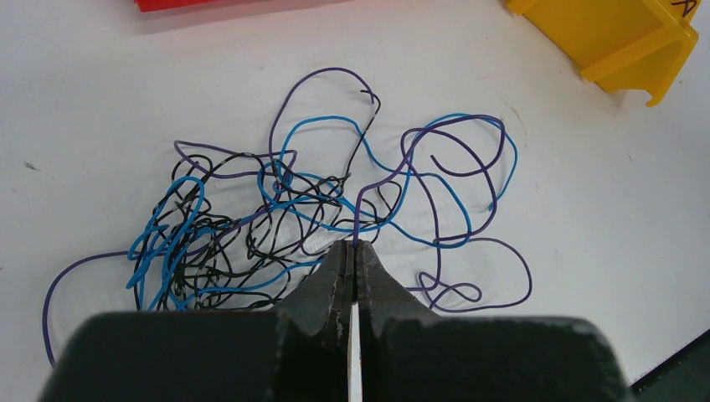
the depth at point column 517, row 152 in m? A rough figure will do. 0.29 m
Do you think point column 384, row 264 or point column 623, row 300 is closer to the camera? point column 384, row 264
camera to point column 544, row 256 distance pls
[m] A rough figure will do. 0.28 m
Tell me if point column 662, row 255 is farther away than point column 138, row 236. yes
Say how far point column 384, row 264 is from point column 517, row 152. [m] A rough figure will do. 0.15 m
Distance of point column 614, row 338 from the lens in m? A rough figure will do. 0.29 m
